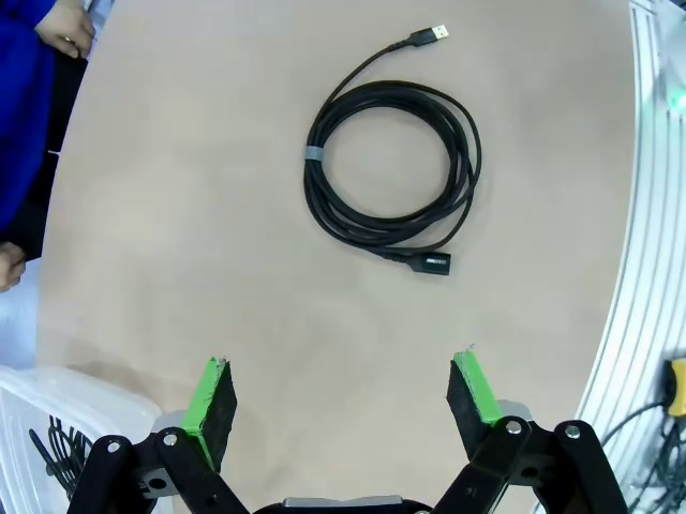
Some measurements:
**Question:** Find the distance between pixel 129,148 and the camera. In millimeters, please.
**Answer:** 340 millimeters.

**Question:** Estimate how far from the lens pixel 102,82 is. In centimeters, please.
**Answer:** 34.2 centimeters.

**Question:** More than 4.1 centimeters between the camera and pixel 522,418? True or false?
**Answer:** True.

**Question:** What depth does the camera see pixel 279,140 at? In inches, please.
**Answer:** 12.7 inches.

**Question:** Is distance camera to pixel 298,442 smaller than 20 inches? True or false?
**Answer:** True.

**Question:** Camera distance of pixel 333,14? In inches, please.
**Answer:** 12.3 inches.

